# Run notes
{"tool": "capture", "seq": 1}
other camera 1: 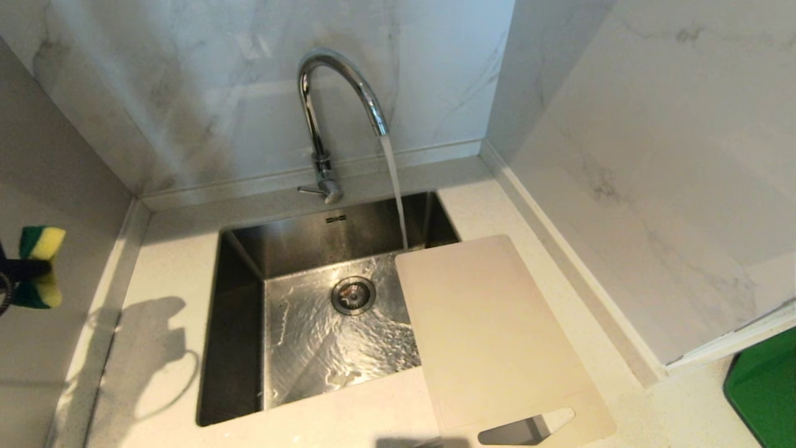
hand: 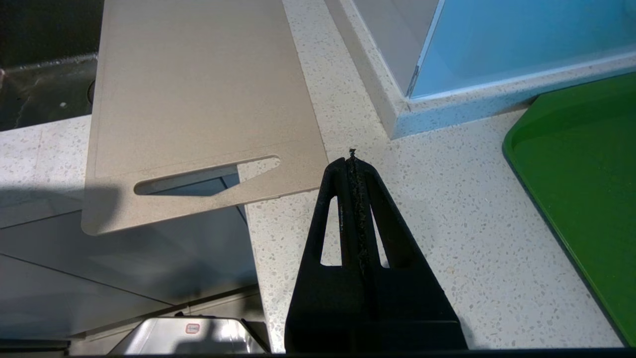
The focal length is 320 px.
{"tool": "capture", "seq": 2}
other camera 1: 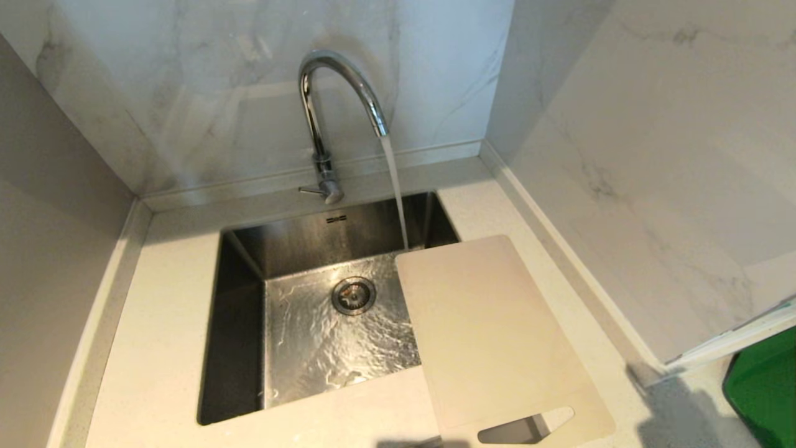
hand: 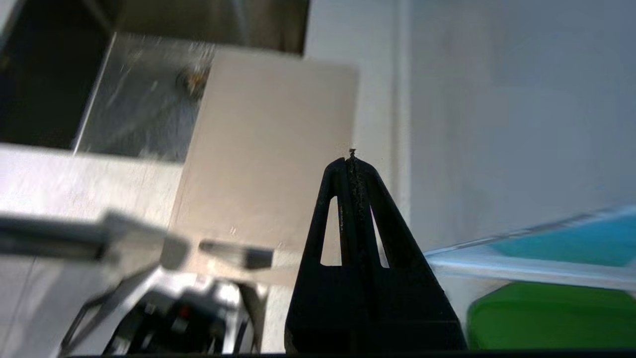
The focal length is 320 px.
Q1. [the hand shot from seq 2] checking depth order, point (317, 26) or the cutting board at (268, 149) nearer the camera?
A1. The cutting board at (268, 149)

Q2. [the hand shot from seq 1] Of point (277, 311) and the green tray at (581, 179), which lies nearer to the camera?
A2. Point (277, 311)

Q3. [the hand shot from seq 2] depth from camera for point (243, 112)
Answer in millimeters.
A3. 544 mm

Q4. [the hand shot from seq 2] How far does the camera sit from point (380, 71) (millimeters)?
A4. 579 mm

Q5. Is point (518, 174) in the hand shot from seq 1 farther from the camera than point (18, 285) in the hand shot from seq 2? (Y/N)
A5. N

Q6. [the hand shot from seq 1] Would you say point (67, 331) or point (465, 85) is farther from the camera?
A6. Point (67, 331)

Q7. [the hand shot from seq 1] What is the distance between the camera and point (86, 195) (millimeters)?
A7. 332 mm

